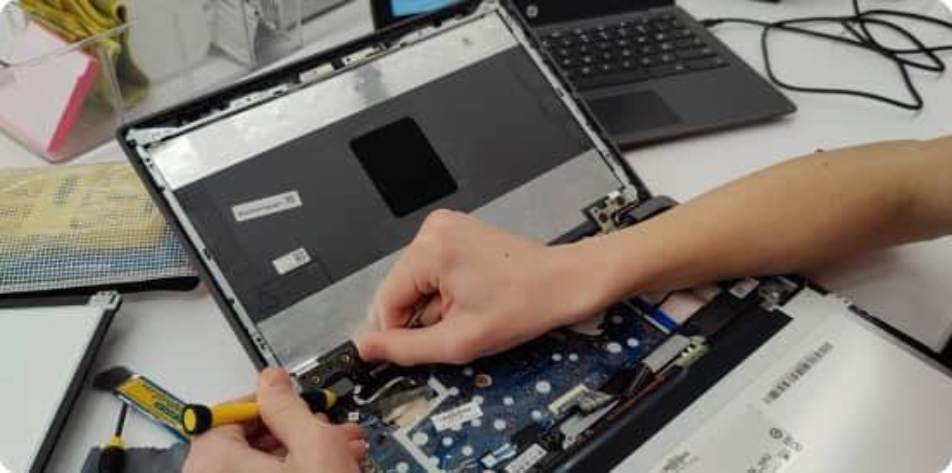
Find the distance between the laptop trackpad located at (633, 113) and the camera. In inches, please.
64.8 inches.

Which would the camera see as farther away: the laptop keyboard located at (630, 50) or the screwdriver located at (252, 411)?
The laptop keyboard.

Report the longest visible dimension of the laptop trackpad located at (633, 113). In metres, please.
0.103 metres.

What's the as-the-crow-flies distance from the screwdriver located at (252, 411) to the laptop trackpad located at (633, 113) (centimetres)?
65.5 centimetres.

